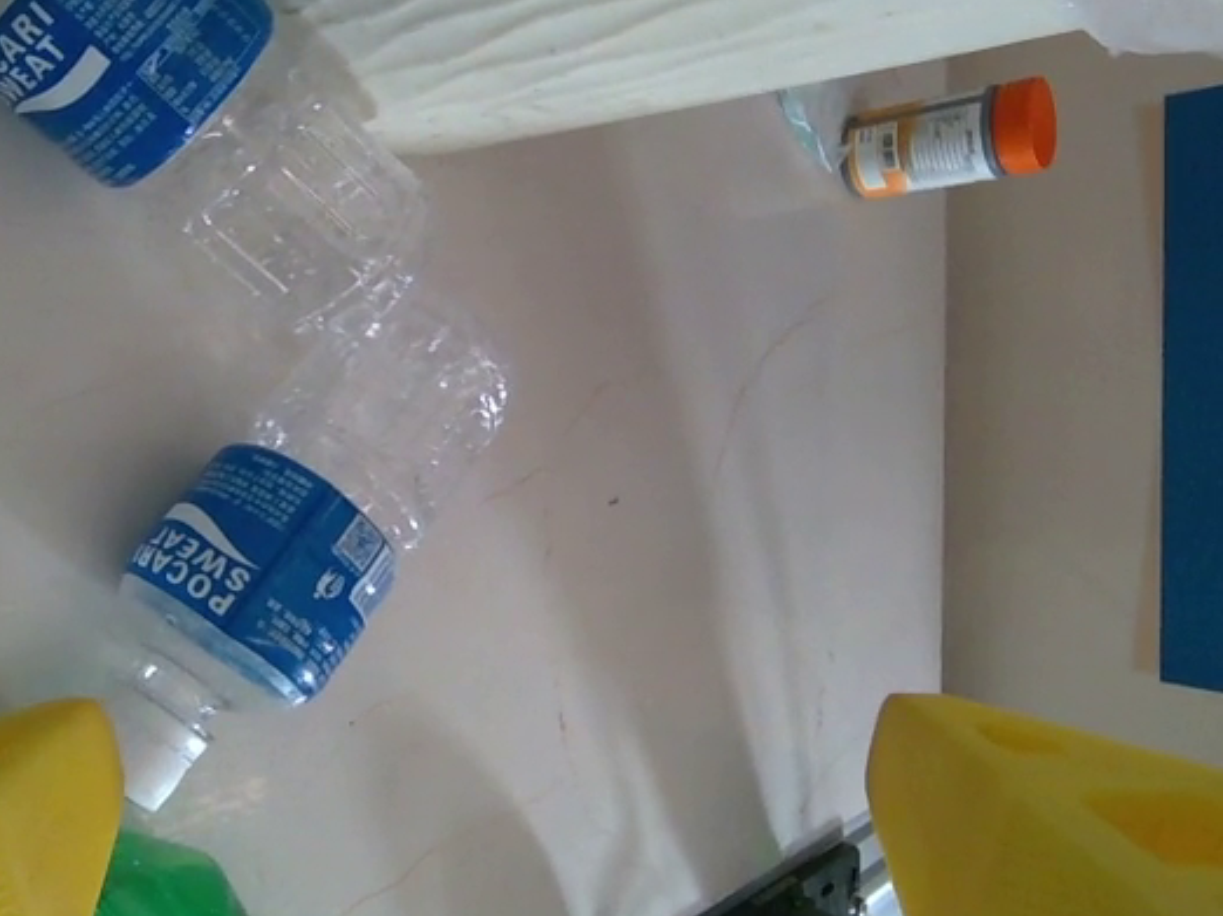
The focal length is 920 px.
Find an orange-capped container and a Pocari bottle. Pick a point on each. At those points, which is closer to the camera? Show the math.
Orange-capped container: pixel (999, 132), depth ≈ 50.7 cm
Pocari bottle: pixel (97, 17), depth ≈ 20.2 cm
Comparison: 20.2 < 50.7
Answer: Pocari bottle
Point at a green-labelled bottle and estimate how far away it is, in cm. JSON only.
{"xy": [172, 907], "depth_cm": 22.3}
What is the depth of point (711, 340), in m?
0.474
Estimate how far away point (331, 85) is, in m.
0.250
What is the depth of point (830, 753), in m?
0.564
